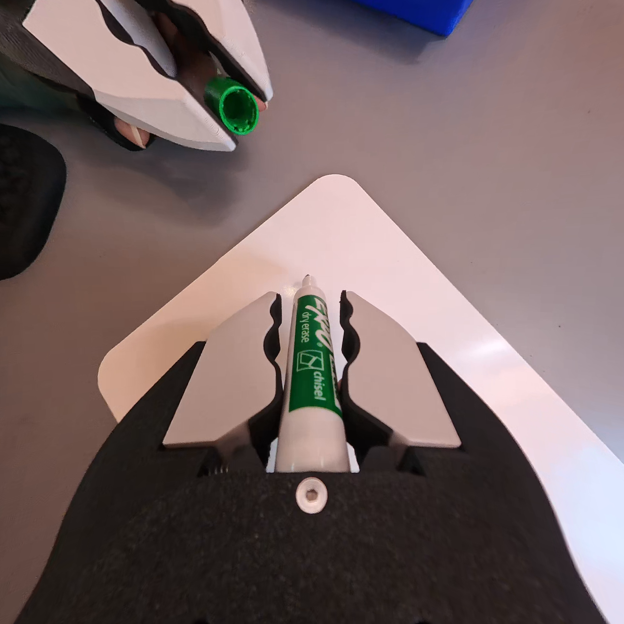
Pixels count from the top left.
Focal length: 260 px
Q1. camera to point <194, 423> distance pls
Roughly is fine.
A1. About 7 cm

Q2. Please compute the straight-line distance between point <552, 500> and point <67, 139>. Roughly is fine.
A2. About 43 cm

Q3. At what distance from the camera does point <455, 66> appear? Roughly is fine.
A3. About 18 cm

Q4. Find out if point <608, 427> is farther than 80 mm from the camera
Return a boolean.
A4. True

